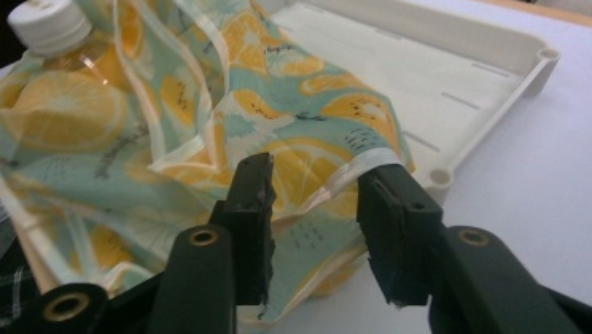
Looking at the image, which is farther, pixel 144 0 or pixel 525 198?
pixel 525 198

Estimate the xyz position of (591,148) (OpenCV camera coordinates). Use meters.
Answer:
(0.227, -0.014, 0.271)

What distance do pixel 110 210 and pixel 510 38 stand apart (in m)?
0.350

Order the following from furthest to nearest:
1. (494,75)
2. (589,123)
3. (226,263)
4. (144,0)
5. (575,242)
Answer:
1. (494,75)
2. (589,123)
3. (575,242)
4. (144,0)
5. (226,263)

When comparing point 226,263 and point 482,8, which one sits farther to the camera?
point 482,8

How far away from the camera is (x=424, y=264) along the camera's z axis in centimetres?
7.6

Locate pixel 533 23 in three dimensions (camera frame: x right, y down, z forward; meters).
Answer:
(0.264, -0.160, 0.387)

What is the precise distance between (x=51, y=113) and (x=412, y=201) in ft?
0.513

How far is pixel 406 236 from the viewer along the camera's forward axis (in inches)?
2.93

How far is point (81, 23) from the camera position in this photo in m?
0.162

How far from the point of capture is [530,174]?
10.29 inches

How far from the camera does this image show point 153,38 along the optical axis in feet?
0.591

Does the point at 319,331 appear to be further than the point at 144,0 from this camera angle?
Yes

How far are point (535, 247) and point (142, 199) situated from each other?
23.7cm

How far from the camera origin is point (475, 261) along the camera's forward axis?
0.207 feet

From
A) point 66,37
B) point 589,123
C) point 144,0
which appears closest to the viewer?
point 66,37

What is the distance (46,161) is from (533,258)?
281mm

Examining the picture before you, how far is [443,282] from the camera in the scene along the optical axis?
0.068m

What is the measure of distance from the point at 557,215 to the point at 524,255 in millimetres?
43

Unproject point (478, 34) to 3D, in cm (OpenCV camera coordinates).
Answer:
(17.4, -12.8, 33.3)

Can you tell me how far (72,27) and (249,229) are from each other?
0.150 m

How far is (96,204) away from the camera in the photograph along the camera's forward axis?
0.482ft

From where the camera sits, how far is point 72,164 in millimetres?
156
